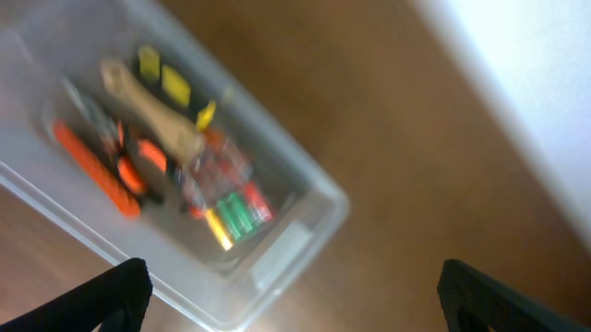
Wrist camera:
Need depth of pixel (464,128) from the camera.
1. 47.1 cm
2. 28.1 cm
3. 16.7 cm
1
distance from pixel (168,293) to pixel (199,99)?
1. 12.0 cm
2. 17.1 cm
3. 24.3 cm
3
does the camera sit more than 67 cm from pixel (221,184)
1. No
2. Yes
1
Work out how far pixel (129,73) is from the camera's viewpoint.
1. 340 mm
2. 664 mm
1
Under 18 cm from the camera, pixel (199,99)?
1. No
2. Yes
1
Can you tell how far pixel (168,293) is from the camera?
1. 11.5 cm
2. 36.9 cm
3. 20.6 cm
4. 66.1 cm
2
